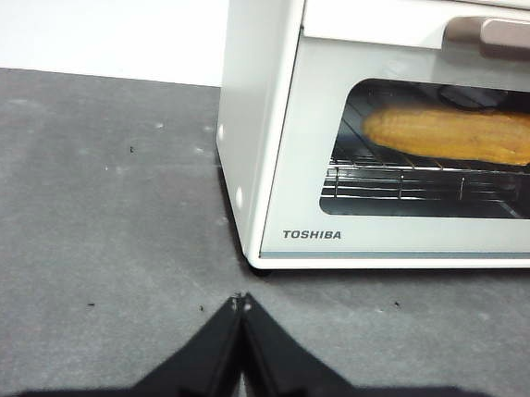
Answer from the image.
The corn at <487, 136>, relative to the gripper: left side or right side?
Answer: right
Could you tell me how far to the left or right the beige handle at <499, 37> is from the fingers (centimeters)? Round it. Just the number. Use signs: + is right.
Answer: 12
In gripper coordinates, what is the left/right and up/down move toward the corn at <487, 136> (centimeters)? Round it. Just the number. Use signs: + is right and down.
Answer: (15, -3)
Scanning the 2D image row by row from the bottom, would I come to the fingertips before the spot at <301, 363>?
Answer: No.
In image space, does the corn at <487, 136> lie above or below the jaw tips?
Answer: Above.
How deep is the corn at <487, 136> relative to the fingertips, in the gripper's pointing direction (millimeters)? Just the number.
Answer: 157
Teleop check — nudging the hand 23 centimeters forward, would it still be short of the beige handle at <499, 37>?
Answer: No.
